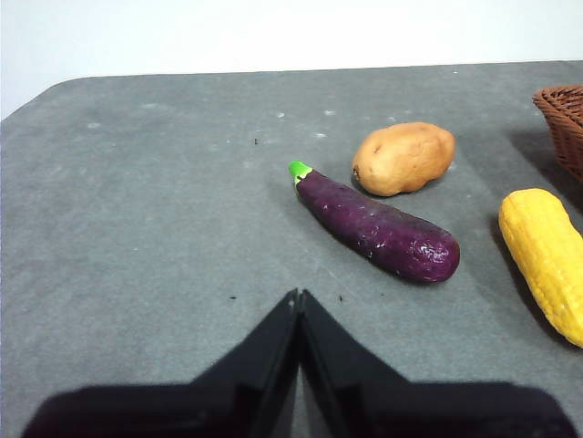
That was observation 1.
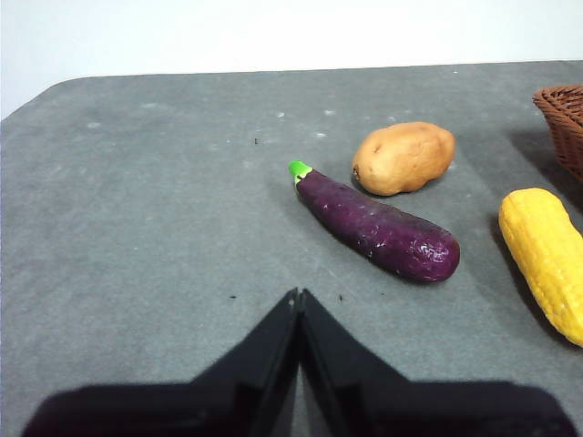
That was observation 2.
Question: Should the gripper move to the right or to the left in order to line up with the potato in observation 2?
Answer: Right

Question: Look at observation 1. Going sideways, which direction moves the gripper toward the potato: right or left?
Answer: Right

